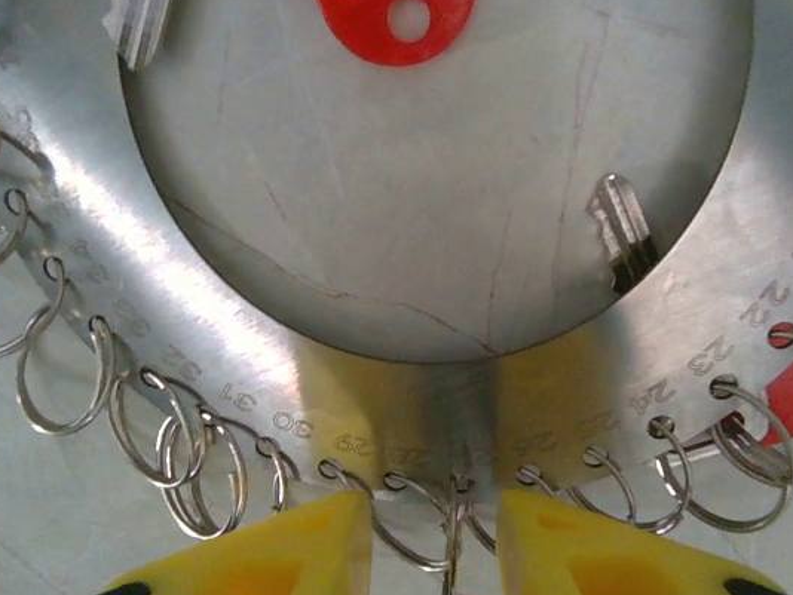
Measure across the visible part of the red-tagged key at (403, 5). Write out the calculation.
Real size ≈ 2.1 cm
Edges: (320, 5), (472, 5)
Size in pixels = 472 - 320 = 152 px
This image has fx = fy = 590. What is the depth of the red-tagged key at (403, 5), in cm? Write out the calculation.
Distance = focal length · real size / size in pixels = 590 · 2.1 / 152 = 8.2 cm
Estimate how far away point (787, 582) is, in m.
0.117
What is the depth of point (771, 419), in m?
0.094
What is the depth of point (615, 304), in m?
0.088
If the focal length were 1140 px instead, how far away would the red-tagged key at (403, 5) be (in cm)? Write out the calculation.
Distance = focal length · real size / size in pixels = 1140 · 2.1 / 152 = 15.8 cm
